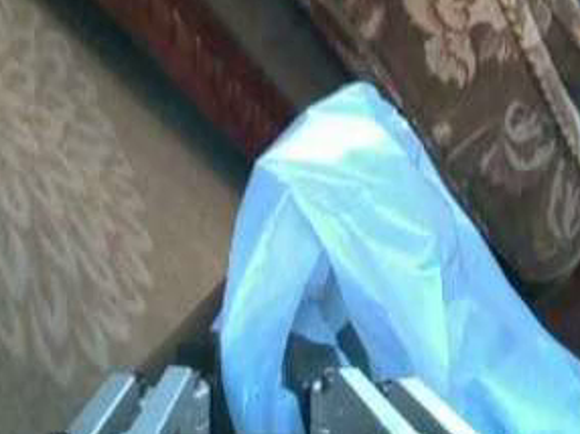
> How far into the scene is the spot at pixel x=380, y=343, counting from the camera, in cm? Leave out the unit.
21.0
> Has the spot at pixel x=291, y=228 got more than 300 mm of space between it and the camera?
No
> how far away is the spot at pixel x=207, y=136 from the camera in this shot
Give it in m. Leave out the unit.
1.017
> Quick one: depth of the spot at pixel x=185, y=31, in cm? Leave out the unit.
78.7
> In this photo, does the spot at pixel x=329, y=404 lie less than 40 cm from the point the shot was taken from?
Yes
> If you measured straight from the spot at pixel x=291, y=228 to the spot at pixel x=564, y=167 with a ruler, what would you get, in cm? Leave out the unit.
95.1
